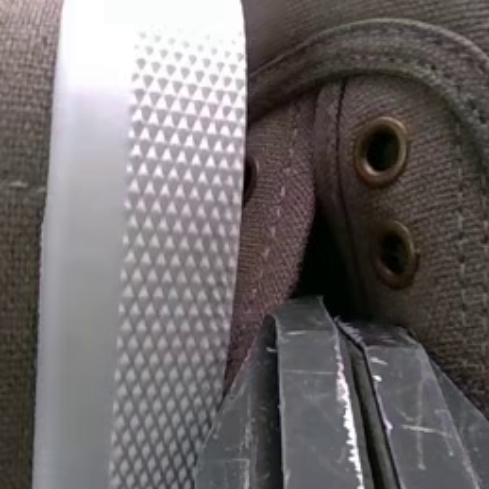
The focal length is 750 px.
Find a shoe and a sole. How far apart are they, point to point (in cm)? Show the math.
Shoe: at (450, 2), depth ≈ 10.0 cm
Sole: at (144, 184), depth ≈ 8.1 cm
Difference in the image plane ≈ 4.6 cm
Depth difference = 10.0 - 8.1 = 1.9 cm
Distance = sqrt(difference in the image plane^2 + depth difference^2) = sqrt(4.6^2 + 1.9^2) = 5.0 cm
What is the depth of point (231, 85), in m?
0.087
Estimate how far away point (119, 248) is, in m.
0.081
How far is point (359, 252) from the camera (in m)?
0.100
